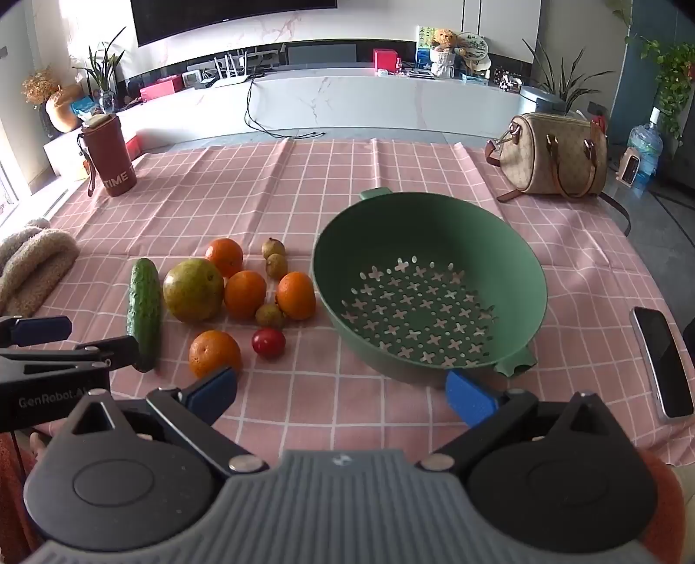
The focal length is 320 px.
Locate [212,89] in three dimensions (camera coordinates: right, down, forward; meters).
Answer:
(-0.700, -1.098, 1.406)

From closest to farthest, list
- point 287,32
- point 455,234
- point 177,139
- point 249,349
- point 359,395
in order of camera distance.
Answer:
point 359,395 < point 249,349 < point 455,234 < point 287,32 < point 177,139

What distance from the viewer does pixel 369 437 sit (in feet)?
0.78

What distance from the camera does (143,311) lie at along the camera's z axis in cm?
28.1

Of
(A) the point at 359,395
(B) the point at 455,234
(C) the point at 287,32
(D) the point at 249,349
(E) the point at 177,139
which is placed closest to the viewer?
(A) the point at 359,395

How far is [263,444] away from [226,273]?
186mm

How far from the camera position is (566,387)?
25.0 centimetres

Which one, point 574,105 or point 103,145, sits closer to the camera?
point 103,145

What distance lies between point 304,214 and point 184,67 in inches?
75.51

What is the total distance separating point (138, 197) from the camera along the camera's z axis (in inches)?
19.31

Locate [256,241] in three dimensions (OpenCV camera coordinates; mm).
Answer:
(-104, -62, 384)

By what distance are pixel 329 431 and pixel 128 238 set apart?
0.40 meters

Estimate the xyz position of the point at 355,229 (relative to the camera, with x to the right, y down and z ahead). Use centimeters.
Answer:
(1.3, -6.0, 30.5)

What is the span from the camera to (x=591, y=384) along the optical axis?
248 millimetres

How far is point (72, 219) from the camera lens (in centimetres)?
47.1

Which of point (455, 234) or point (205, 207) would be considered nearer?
point (455, 234)

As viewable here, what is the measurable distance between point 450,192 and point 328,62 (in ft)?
5.38

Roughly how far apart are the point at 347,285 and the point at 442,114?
162.1 cm

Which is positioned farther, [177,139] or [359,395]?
[177,139]

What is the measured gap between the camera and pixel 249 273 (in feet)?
0.98

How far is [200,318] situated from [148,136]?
1.93m

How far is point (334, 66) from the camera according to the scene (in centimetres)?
154.1

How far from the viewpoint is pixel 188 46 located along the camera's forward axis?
137.3 centimetres
